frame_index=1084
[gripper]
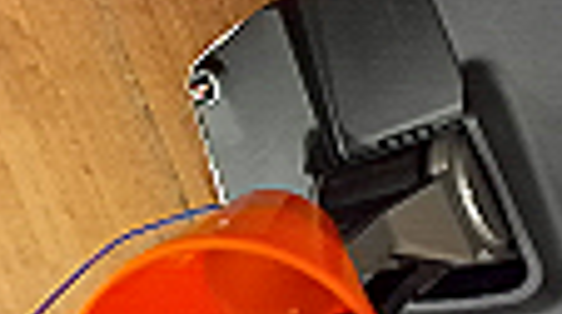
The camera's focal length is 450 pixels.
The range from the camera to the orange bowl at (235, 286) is 7.1 inches.
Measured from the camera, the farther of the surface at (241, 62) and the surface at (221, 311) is the surface at (241, 62).
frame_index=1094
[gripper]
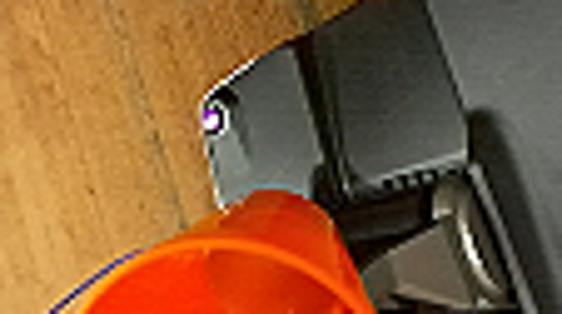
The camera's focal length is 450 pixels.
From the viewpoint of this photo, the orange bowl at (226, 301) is 7.0 inches away.
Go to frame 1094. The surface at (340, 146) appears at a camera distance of 23.8 inches.
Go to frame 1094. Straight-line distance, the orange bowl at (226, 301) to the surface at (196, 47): 39.5 inches.
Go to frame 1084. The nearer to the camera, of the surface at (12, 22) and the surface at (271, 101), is the surface at (271, 101).
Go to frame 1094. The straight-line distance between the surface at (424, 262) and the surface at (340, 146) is 9.9 inches.
